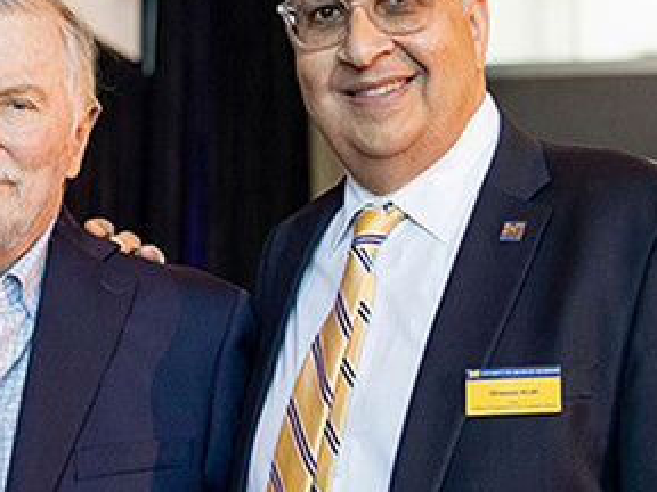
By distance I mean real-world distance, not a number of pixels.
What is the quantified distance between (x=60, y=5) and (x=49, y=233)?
0.32 metres

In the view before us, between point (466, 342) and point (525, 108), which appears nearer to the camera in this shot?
point (466, 342)

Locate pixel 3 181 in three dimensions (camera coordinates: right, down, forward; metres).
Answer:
(-0.43, -0.09, 1.95)

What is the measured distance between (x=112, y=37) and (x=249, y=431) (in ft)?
16.8

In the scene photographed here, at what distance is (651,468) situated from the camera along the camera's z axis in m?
1.65

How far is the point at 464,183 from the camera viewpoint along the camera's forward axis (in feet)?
6.37

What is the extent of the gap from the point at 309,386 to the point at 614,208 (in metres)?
0.42

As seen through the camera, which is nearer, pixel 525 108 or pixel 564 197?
pixel 564 197

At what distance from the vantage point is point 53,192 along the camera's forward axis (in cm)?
203

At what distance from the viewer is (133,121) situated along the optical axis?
722 centimetres

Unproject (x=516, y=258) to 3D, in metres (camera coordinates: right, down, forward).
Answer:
(0.21, 0.02, 1.79)

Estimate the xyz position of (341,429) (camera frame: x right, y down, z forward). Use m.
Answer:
(0.01, 0.22, 1.80)

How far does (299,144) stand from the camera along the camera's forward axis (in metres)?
10.7

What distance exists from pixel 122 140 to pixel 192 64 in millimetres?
1021

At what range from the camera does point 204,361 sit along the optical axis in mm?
2043

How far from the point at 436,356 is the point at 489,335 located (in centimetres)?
6

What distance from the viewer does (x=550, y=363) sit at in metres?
1.70

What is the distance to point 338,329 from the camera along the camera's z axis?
6.15 ft

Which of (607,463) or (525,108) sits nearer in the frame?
(607,463)

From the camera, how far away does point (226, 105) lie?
864 centimetres

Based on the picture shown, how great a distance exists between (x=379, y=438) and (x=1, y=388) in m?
0.52
